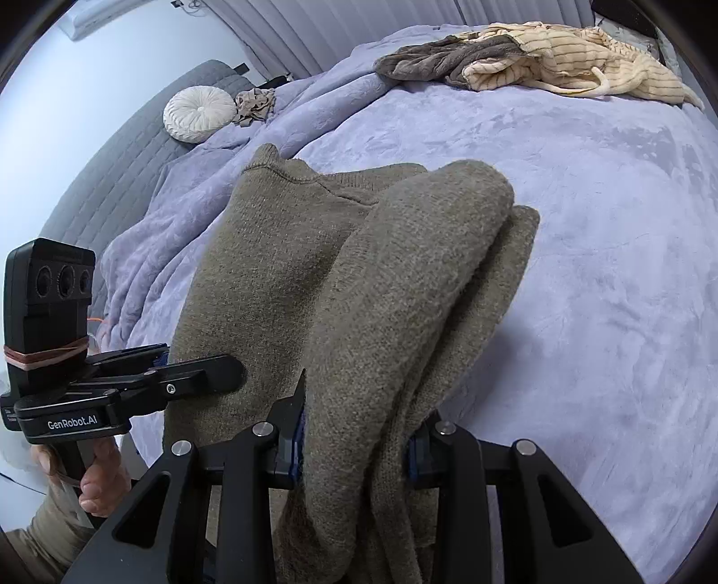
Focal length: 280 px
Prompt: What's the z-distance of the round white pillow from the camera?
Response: ~892 millimetres

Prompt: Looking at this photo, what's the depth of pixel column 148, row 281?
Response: ~532 millimetres

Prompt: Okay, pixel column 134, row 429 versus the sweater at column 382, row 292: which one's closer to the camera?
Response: the sweater at column 382, row 292

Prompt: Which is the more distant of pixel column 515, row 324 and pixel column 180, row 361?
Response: pixel column 515, row 324

